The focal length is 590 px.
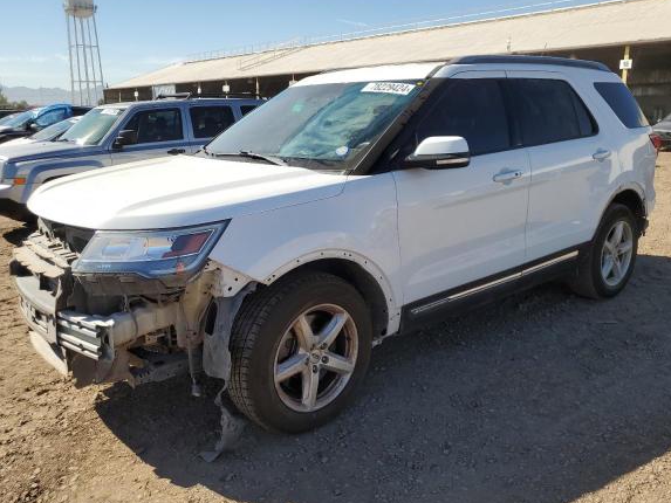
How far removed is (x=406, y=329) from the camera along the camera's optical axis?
139 inches

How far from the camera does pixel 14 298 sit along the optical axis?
5.60 m

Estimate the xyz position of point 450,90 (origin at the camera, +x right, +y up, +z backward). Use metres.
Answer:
(0.72, 1.01, -3.69)

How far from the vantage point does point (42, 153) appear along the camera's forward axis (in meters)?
8.15

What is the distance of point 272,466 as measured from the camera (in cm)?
297

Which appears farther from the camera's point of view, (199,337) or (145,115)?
(145,115)

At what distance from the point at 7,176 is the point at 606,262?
7.36 meters

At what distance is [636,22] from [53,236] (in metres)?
30.6

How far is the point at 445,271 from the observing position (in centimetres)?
365

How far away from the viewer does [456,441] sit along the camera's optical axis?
3.14m

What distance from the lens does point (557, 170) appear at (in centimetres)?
430

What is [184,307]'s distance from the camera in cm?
284

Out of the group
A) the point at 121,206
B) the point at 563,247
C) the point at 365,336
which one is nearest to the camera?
the point at 121,206

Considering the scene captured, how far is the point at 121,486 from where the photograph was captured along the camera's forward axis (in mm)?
2854

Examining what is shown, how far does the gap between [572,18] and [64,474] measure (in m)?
35.1

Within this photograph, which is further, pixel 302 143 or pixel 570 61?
pixel 570 61

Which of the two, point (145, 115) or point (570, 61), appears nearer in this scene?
point (570, 61)

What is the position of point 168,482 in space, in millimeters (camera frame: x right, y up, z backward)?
(-810, -1118, -2873)

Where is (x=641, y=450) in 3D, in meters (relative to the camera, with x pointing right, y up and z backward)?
(1.56, -1.02, -3.04)

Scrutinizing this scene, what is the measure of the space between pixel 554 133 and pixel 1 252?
6.75 metres

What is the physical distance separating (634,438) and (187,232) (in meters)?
2.54

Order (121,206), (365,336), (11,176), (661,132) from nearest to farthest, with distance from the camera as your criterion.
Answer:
(121,206)
(365,336)
(11,176)
(661,132)

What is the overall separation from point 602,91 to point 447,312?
8.68 ft
